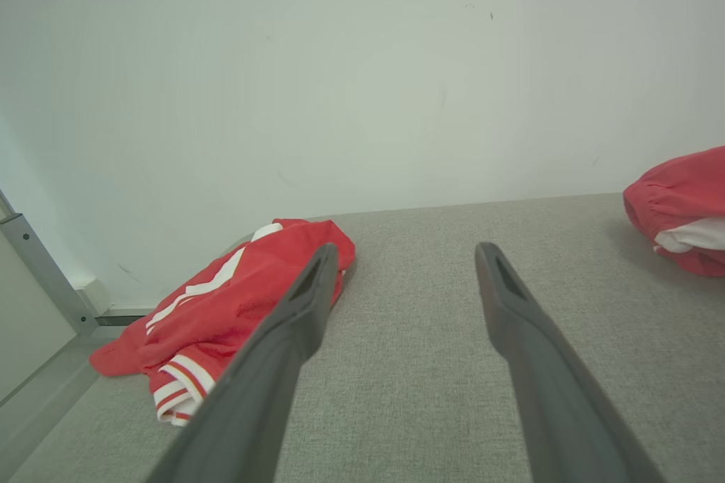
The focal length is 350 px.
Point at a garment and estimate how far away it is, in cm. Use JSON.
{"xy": [178, 346], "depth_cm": 26.0}
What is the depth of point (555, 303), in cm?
28.0
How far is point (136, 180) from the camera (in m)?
0.72
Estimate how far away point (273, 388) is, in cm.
6.7
